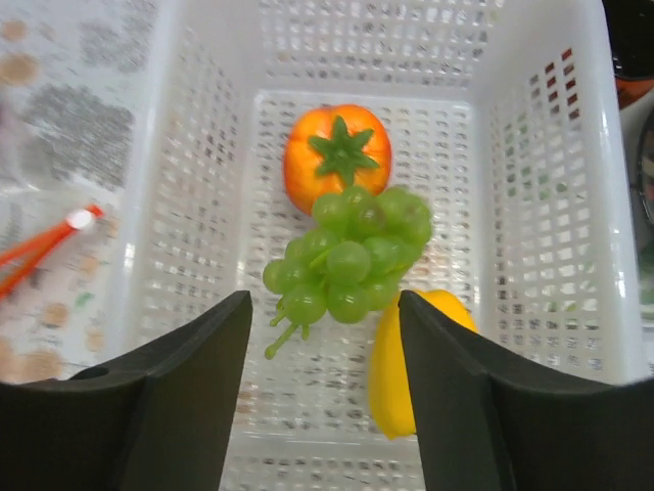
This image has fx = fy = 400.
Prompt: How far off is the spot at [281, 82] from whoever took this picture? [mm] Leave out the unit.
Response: 331

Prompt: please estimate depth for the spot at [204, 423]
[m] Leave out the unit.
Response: 0.10

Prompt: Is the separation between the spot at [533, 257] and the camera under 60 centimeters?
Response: yes

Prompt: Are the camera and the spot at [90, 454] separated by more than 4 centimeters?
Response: yes

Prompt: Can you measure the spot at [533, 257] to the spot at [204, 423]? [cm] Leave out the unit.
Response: 24

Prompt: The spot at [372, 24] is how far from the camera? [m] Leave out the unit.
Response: 0.29

